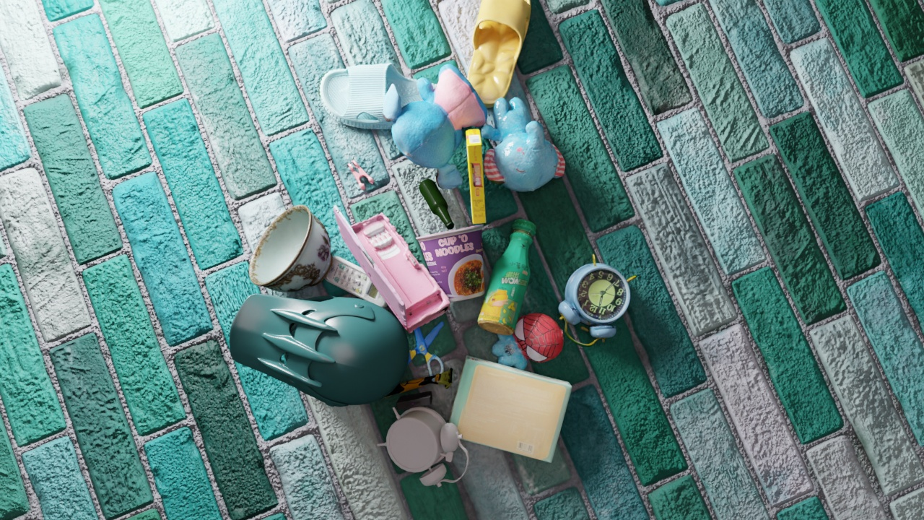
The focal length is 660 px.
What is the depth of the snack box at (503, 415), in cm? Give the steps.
Endpoints: (455, 394), (563, 423)
Actual size ~ 19.6 cm
Apparent size = sqrt((563 - 455)**2 + (423 - 394)**2) = 112 px
Distance from the camera = focal length * actual size / apparent size = 660 * 19.6 / 112 = 115.5 cm
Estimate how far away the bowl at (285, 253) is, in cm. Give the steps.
Endpoints: (293, 205), (293, 291)
Actual size ~ 15.0 cm
Apparent size = 291 - 205 = 86 px
Distance from the camera = focal length * actual size / apparent size = 660 * 15.0 / 86 = 115.1 cm
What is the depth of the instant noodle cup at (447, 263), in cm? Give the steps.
Endpoints: (449, 230), (464, 300)
Actual size ~ 12.7 cm
Apparent size = sqrt((464 - 449)**2 + (300 - 230)**2) = 72 px
Distance from the camera = focal length * actual size / apparent size = 660 * 12.7 / 72 = 116.4 cm
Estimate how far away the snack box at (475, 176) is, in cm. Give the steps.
Endpoints: (473, 129), (479, 224)
Actual size ~ 16.9 cm
Apparent size = sqrt((479 - 473)**2 + (224 - 129)**2) = 95 px
Distance from the camera = focal length * actual size / apparent size = 660 * 16.9 / 95 = 117.4 cm
